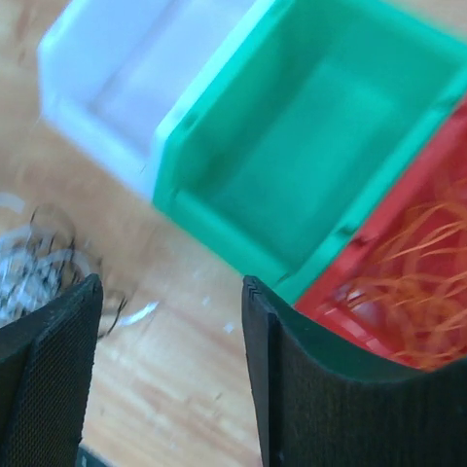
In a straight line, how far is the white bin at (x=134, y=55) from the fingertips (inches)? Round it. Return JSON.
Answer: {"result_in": 11}
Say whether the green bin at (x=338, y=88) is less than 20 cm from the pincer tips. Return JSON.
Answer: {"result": false}
